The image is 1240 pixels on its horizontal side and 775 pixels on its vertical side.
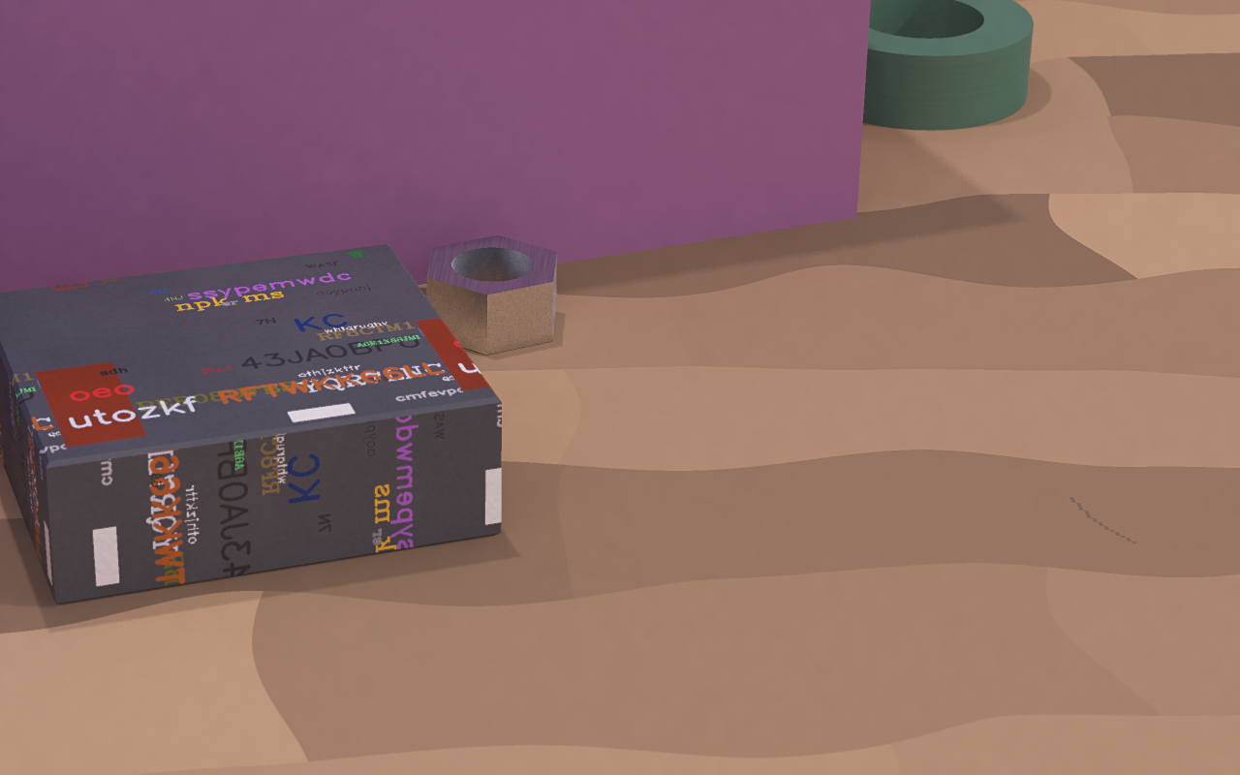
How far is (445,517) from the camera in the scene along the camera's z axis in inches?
20.68

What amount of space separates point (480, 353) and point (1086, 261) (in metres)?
0.140

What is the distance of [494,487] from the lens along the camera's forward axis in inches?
20.71

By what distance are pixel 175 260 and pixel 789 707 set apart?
0.184 meters

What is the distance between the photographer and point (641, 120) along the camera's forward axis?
0.631 meters

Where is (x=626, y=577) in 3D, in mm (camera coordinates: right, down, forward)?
(1, 33, 519)

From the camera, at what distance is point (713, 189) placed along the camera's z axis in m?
0.645

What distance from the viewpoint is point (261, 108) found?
594mm

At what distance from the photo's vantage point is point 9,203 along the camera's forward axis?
582 millimetres

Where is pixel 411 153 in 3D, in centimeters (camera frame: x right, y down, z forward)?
(-4.3, -4.8, 61.2)

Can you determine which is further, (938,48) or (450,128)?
(938,48)

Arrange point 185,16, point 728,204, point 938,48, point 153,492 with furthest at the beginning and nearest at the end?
point 938,48 > point 728,204 > point 185,16 > point 153,492

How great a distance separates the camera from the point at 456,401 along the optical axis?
20.35 inches

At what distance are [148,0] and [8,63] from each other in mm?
30

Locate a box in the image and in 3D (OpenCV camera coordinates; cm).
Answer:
(240, 422), at (-6.5, 0.6, 50.8)

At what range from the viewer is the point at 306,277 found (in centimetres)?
56.2

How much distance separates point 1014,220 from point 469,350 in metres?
0.139

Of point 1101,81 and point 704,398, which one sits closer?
point 704,398
